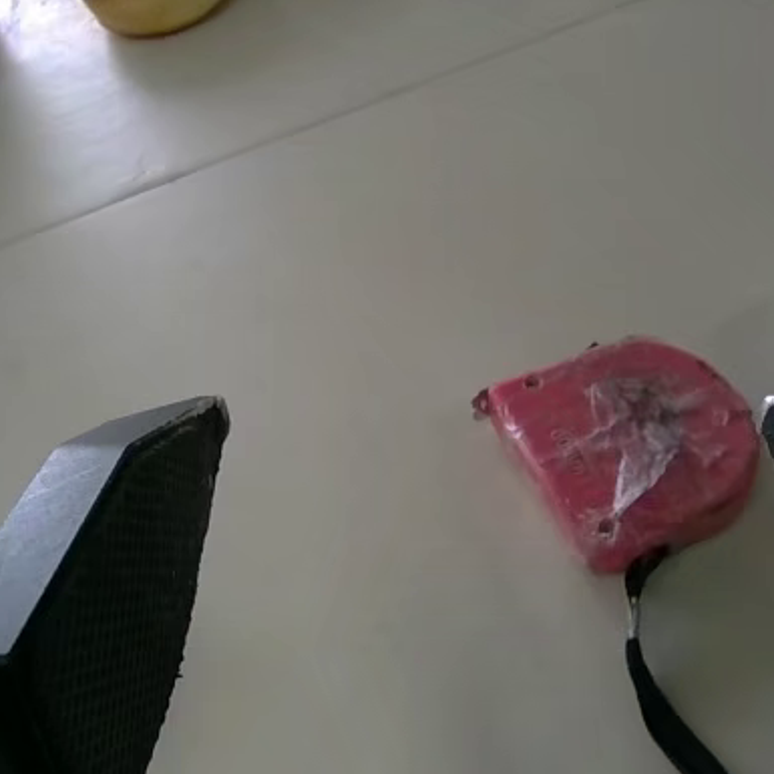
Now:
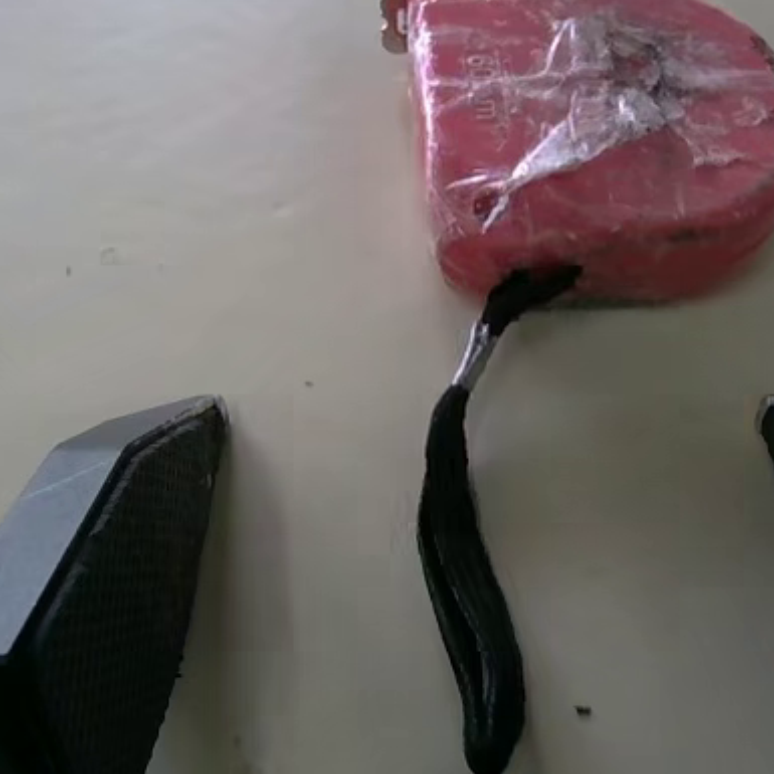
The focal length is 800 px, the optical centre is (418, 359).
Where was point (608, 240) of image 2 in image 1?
[679, 527]
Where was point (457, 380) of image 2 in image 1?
[632, 636]
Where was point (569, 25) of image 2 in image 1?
[595, 389]
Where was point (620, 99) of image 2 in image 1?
[645, 432]
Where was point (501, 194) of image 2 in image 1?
[614, 521]
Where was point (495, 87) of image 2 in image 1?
[576, 450]
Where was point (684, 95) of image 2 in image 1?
[678, 416]
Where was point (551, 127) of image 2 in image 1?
[618, 466]
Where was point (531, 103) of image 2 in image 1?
[600, 454]
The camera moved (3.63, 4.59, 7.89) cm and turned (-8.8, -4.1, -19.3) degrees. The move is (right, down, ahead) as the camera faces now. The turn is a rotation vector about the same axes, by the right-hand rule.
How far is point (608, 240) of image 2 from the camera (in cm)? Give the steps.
Same point in image 1: (679, 527)
Lens distortion: small
Corrected for the turn = (679, 527) rotated by (8.8, 4.1, 19.3) degrees = (684, 492)
Parallax in y = 492 - 240 = 252 px
Pixels from centre = 492 - 359 = 133 px
Depth = (focal length * move down - pixels from centre * move ahead) / parallax = (800 * 4.59 - 133 * 7.89) / 252 = (3672 - 1049.37) / 252 = 2622.63 / 252 = 10.4 cm
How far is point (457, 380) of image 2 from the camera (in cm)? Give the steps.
Same point in image 1: (632, 636)
Lens distortion: small
Corrected for the turn = (632, 636) rotated by (8.8, 4.1, 19.3) degrees = (601, 572)
Parallax in y = 572 - 380 = 192 px
Pixels from centre = 572 - 359 = 213 px
Depth = (focal length * move down - pixels from centre * move ahead) / parallax = (800 * 4.59 - 213 * 7.89) / 192 = (3672 - 1680.57) / 192 = 1991.43 / 192 = 10.4 cm
